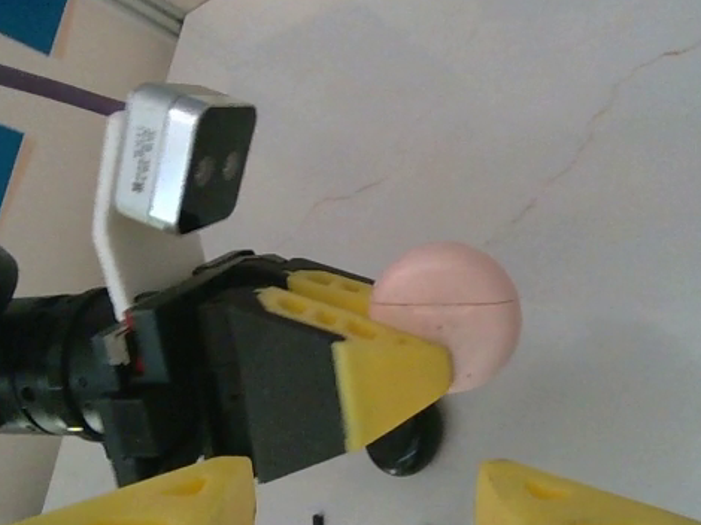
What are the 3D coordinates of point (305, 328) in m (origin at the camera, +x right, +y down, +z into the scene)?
(-0.013, 0.019, 0.171)

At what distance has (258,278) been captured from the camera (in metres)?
0.213

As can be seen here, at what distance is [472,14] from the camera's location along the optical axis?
1.277 ft

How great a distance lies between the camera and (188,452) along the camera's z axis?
189 millimetres

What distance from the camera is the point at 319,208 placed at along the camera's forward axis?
45.4 centimetres

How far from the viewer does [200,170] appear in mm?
175

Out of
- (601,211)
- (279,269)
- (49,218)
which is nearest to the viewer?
(279,269)

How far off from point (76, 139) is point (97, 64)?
0.109 m

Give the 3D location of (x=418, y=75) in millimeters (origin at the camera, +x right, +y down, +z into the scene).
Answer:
(48, -131, 413)

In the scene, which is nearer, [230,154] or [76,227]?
[230,154]

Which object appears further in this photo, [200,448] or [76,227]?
[76,227]

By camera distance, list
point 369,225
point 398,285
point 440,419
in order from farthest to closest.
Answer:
point 369,225 → point 440,419 → point 398,285

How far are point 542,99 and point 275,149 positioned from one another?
0.265 meters

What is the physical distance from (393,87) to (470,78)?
0.072 meters

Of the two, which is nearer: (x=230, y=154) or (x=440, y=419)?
(x=230, y=154)

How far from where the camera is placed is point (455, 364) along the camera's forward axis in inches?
6.98

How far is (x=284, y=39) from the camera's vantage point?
1.888ft

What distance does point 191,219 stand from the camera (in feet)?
0.592

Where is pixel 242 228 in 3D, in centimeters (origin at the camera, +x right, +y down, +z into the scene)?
(-9.7, -3.0, 53.0)

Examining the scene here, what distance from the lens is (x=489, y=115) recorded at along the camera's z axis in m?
0.353

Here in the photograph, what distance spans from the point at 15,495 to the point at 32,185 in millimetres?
398

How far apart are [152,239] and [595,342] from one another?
197 mm

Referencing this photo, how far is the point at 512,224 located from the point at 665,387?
0.379 ft
